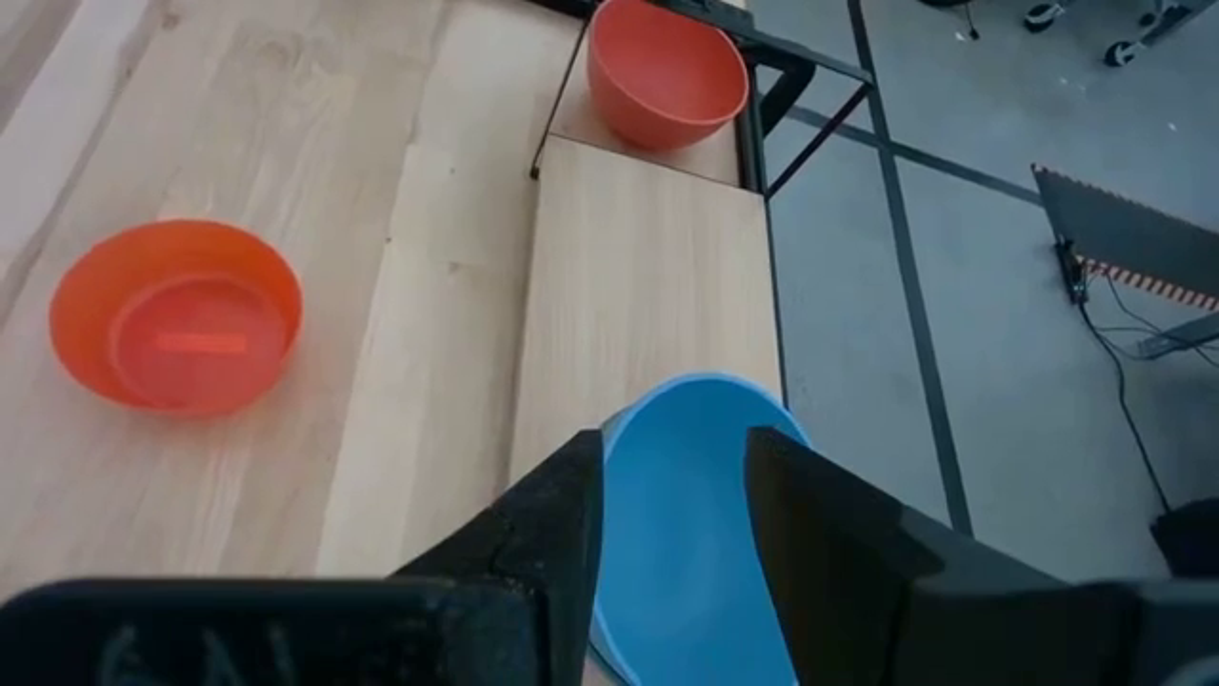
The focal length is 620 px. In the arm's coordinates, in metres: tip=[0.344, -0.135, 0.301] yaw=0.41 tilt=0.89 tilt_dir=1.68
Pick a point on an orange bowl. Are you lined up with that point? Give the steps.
Orange bowl: at (176, 313)
Where the gripper would land if it went straight down: (454, 603)
Error right in the picture ≈ -0.189 m
Error up in the picture ≈ 0.159 m
Picture right, in the arm's axes = (cos(yaw), sin(yaw)) = (cos(0.41), sin(0.41)) = (0.917, 0.399)
Picture up, in the arm's axes = (-sin(yaw), cos(yaw)) = (-0.399, 0.917)
Move = error right × picture right + error up × picture up = -0.189 × (0.917, 0.399) + 0.159 × (-0.399, 0.917) = (-0.237, 0.070) m
Goal = tip + move = (0.344, -0.135) + (-0.237, 0.070) = (0.107, -0.065) m
Length of the move = √((-0.237)² + 0.070²) = 0.247 m
Lined up (within 0.02 m)? 0.247 ≥ 0.02, so no
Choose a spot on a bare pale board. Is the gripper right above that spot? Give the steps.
Bare pale board: at (648, 286)
Where the gripper would land if it went straight down: (454, 603)
Error right in the picture ≈ 0.110 m
Error up in the picture ≈ 0.217 m
Picture right, in the arm's axes = (cos(yaw), sin(yaw)) = (cos(0.41), sin(0.41)) = (0.917, 0.399)
Picture up, in the arm's axes = (-sin(yaw), cos(yaw)) = (-0.399, 0.917)
Move = error right × picture right + error up × picture up = 0.110 × (0.917, 0.399) + 0.217 × (-0.399, 0.917) = (0.014, 0.243) m
Goal = tip + move = (0.344, -0.135) + (0.014, 0.243) = (0.358, 0.108) m
Length of the move = √(0.014² + 0.243²) = 0.243 m
Lined up (within 0.02 m)? 0.243 ≥ 0.02, so no
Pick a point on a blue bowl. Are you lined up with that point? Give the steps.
Blue bowl: at (696, 498)
Where the gripper would land if it went straight down: (454, 603)
Error right in the picture ≈ 0.119 m
Error up in the picture ≈ 0.053 m
Picture right, in the arm's axes = (cos(yaw), sin(yaw)) = (cos(0.41), sin(0.41)) = (0.917, 0.399)
Picture up, in the arm's axes = (-sin(yaw), cos(yaw)) = (-0.399, 0.917)
Move = error right × picture right + error up × picture up = 0.119 × (0.917, 0.399) + 0.053 × (-0.399, 0.917) = (0.088, 0.096) m
Goal = tip + move = (0.344, -0.135) + (0.088, 0.096) = (0.432, -0.039) m
Length of the move = √(0.088² + 0.096²) = 0.130 m
Lined up (within 0.02 m)? 0.130 ≥ 0.02, so no
